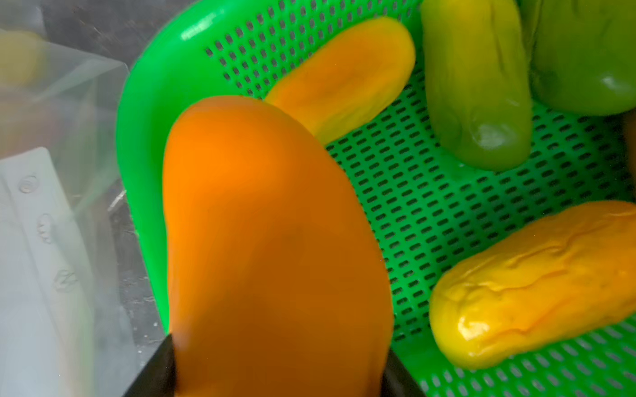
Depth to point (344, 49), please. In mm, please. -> 185
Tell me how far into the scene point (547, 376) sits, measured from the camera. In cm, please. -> 16.6
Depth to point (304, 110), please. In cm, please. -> 18.6
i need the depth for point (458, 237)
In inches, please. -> 8.5
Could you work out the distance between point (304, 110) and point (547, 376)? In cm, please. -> 17.6
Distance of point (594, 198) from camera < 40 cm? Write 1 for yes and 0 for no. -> 1
